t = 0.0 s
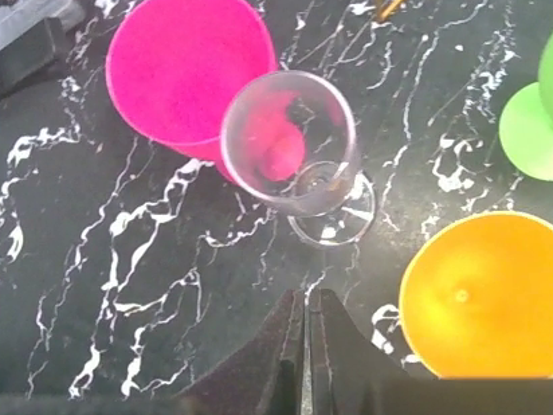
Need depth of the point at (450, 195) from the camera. Approximately 16.6 inches.
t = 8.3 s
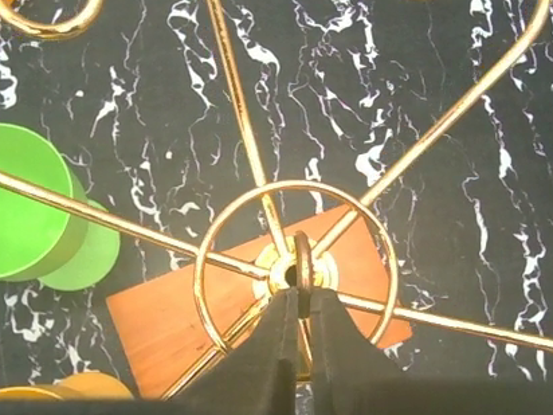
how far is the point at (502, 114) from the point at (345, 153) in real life That's roughly 6.2 inches.
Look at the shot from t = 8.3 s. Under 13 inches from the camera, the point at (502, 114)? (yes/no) No
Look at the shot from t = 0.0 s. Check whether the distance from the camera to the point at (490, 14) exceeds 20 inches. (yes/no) No
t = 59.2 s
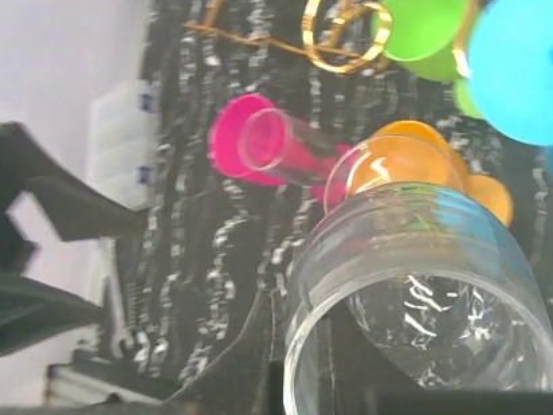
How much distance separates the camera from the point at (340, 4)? 29.6 inches or so.
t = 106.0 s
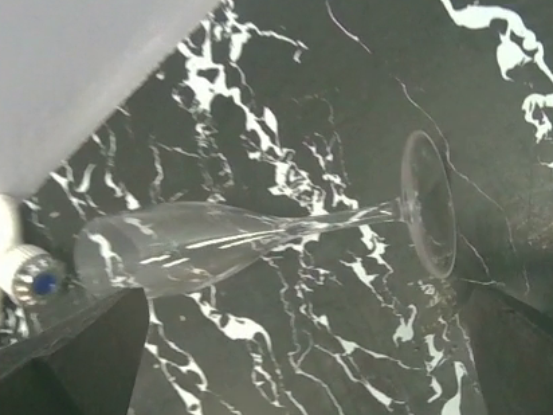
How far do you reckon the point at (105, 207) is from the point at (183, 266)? Roughly 3.0 inches in a straight line.
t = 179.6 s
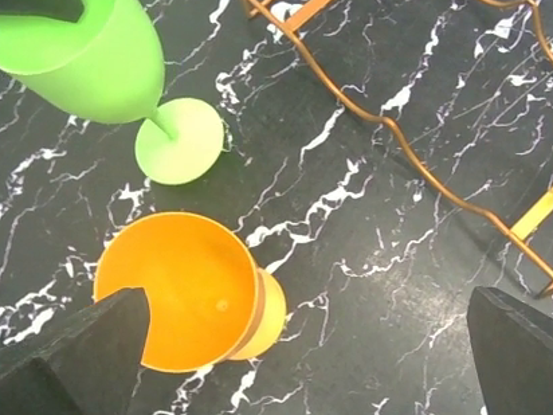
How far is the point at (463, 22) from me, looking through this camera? That's 19.3 inches.
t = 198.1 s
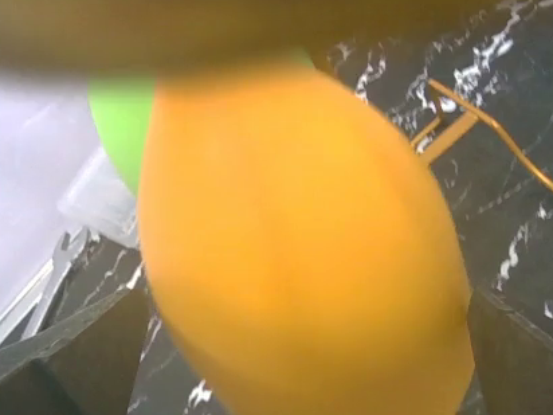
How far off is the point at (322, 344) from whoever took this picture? Looks like 5.2 inches.
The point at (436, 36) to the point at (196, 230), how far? 17.3 inches or so.
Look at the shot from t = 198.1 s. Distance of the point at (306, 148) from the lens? Close to 4.8 inches.
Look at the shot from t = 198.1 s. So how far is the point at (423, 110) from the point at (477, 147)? Straight line: 2.5 inches.
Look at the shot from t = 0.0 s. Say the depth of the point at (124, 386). That's 17.6 inches.
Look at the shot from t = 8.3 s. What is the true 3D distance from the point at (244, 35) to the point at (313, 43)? Roughly 2.4 inches.
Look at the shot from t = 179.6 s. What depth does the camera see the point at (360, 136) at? 18.8 inches.
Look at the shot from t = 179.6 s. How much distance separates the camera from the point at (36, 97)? 20.6 inches or so.
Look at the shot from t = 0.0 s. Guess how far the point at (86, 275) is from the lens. The point at (86, 275) sits about 18.3 inches away.
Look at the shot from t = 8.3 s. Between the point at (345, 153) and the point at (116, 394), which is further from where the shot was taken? Probably the point at (345, 153).
